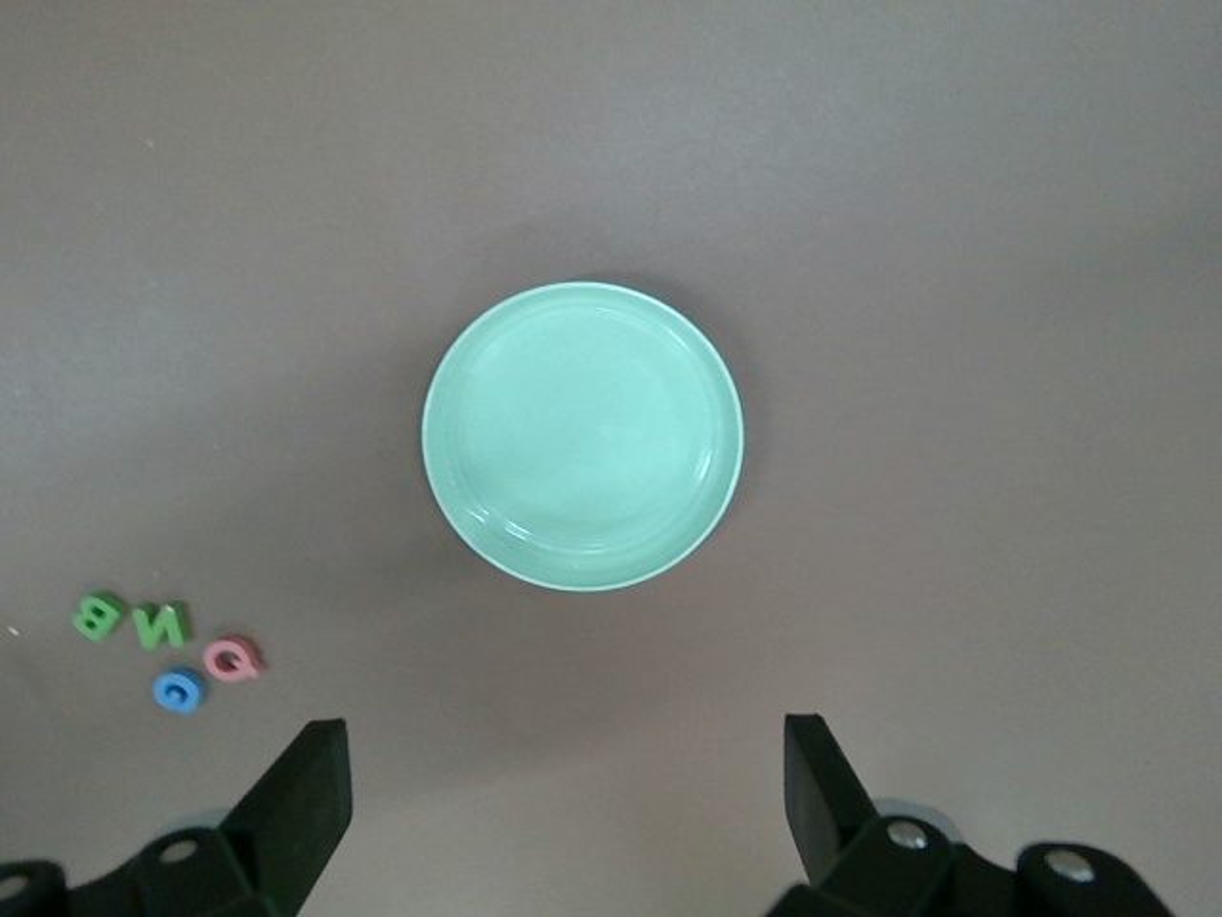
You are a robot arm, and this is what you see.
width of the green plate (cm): 19.8
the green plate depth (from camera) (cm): 47.4
